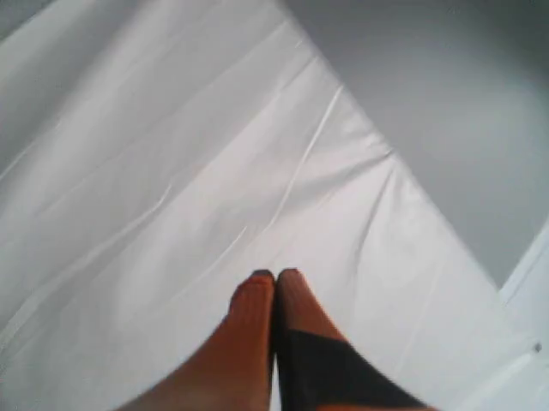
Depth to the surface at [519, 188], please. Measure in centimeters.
109.7

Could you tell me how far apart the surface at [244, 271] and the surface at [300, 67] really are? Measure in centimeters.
44.6

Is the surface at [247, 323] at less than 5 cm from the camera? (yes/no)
No.

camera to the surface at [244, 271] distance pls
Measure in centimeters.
86.3

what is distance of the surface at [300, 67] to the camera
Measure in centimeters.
89.9

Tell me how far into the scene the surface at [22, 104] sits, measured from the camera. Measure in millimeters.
723

